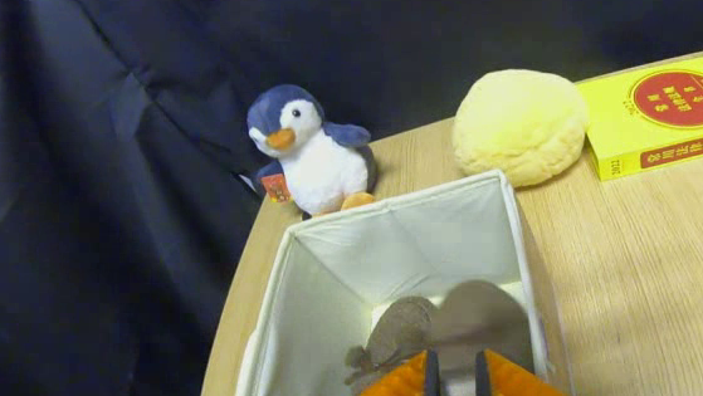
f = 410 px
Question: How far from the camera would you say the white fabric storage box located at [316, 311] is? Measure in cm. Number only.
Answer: 35.1

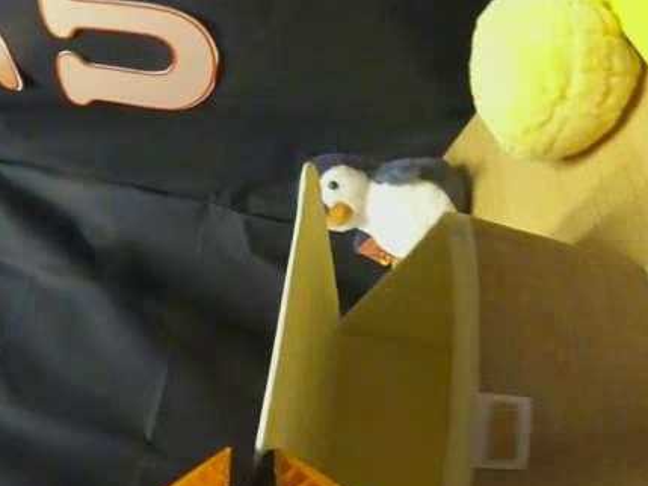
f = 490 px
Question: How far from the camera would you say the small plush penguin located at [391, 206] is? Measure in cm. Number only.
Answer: 57.4

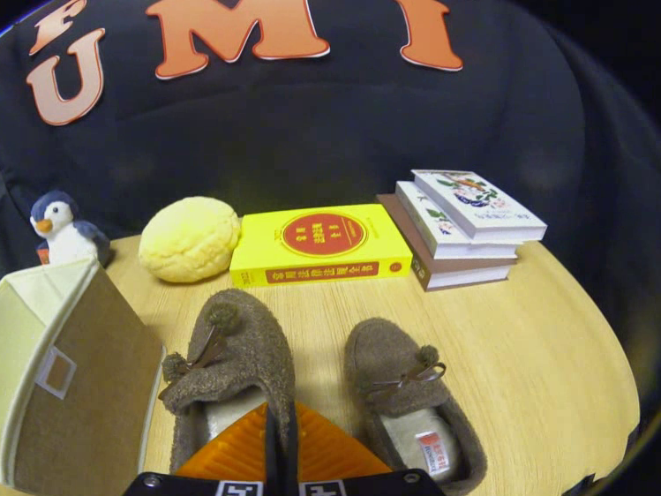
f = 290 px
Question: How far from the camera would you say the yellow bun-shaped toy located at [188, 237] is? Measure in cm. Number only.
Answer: 37.4

